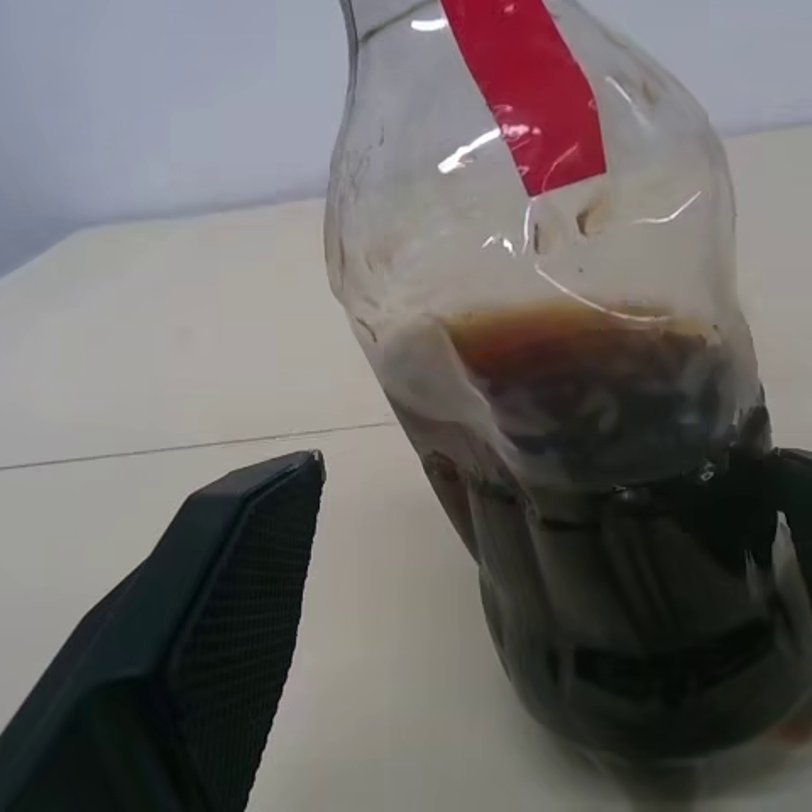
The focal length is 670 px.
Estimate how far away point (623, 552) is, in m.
0.091
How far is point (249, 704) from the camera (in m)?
0.071
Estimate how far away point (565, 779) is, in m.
0.123
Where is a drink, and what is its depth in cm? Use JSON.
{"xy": [587, 528], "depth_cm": 9.1}
